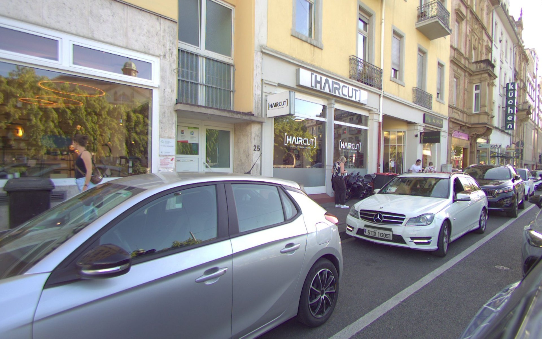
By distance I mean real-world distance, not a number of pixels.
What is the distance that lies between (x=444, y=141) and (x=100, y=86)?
1875 cm

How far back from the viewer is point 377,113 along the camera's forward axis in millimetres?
12099

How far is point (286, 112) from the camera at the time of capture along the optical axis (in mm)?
7368

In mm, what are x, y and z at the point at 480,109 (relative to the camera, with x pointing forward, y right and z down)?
(21013, 15968, -4125)

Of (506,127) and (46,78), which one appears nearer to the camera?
(46,78)

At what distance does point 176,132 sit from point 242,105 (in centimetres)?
238

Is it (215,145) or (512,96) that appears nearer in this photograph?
(215,145)

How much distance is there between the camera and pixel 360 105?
11.5 m

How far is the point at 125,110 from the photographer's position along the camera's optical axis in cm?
831

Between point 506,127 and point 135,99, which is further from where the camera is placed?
point 506,127

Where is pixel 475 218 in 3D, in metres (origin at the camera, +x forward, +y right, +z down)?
(6.04, 4.48, 1.08)

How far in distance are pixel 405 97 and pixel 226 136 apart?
31.6ft

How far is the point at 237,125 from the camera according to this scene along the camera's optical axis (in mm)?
8208

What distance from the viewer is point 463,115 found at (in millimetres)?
19979

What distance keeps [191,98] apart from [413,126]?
1275 cm

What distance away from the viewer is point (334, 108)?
10.1 m

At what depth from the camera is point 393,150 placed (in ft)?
57.2

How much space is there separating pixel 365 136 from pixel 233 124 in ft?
21.7

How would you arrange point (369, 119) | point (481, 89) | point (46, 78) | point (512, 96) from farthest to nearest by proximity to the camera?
point (512, 96) → point (481, 89) → point (369, 119) → point (46, 78)

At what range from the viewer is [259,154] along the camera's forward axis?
7840mm

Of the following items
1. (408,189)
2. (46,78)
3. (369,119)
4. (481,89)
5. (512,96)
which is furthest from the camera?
(512,96)

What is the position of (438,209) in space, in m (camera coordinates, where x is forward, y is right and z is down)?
(4.86, 2.97, 0.72)

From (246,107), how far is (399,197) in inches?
180
